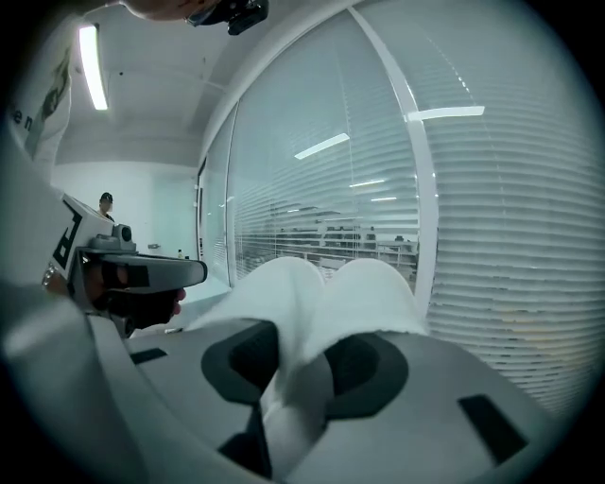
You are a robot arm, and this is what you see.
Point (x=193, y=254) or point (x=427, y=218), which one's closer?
point (x=427, y=218)
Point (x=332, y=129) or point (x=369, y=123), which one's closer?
point (x=369, y=123)
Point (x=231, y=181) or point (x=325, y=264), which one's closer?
point (x=325, y=264)
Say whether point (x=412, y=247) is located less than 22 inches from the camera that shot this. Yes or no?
yes
